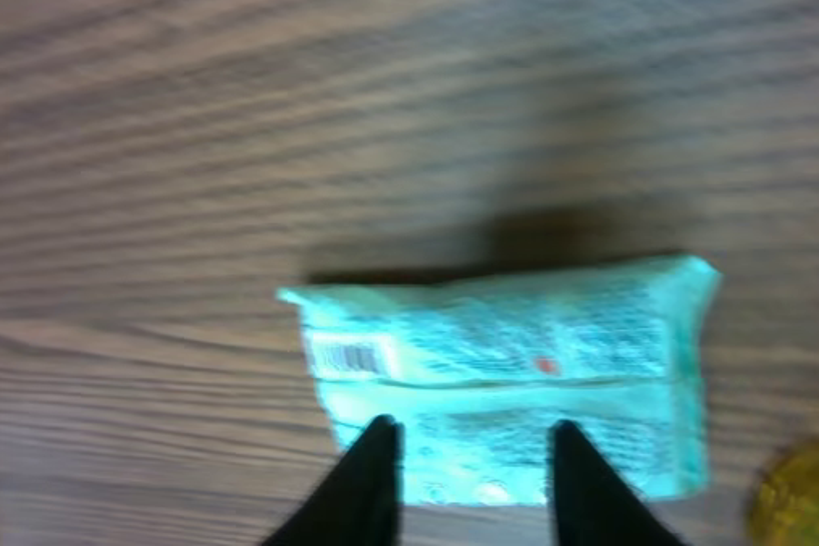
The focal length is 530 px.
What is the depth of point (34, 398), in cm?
21.0
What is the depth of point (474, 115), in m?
0.15
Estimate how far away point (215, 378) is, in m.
0.20
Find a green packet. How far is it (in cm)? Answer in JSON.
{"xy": [485, 357], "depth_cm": 14.5}
